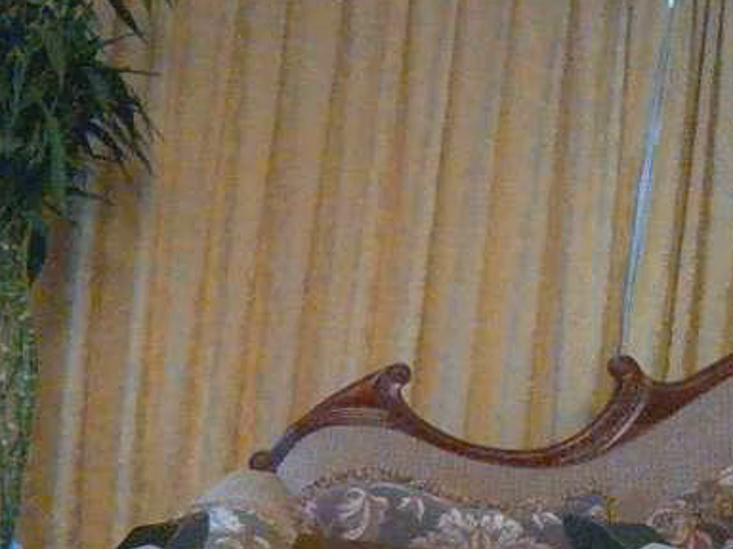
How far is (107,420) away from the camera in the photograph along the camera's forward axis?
2.355 metres

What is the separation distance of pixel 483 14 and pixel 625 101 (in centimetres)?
50.9

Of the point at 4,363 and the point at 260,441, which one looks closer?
the point at 4,363

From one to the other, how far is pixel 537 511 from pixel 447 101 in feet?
4.305

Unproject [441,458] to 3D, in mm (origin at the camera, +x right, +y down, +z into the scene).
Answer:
(181, 442, 1767)

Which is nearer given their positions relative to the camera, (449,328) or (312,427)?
(312,427)

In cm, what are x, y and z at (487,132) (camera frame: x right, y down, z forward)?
(37.3, -43.2, 237.6)

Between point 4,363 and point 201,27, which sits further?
point 201,27

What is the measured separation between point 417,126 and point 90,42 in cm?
98.3

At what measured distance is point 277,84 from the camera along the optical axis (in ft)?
7.876

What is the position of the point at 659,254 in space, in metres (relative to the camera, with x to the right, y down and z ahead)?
(0.897, -0.057, 2.331)

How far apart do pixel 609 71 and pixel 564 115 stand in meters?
0.191

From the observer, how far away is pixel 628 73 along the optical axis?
7.803 ft

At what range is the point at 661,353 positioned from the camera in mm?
2325

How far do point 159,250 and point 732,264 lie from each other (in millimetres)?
1790

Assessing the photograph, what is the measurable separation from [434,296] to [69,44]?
122.8 cm

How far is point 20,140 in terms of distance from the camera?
1.671 meters

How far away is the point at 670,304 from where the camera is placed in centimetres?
234.0

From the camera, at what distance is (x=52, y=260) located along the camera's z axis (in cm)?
236.0

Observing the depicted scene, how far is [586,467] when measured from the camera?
177.9 centimetres

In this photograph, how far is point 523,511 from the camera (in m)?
1.598
